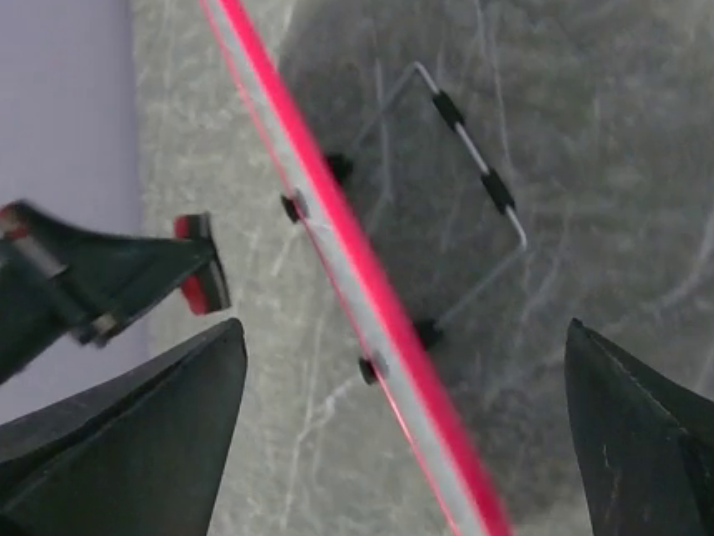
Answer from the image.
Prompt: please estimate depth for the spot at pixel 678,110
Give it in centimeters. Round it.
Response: Close to 30 centimeters.

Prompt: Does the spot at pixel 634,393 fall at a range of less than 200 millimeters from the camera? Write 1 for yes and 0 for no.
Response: 1

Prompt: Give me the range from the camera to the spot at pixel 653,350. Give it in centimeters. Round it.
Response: I'd estimate 32 centimeters.

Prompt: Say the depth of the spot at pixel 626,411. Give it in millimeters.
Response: The depth is 96 millimeters.

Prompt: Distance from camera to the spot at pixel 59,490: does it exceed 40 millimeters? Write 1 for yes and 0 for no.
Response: 1

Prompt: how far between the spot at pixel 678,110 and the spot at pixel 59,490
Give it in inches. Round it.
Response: Straight line: 12 inches.

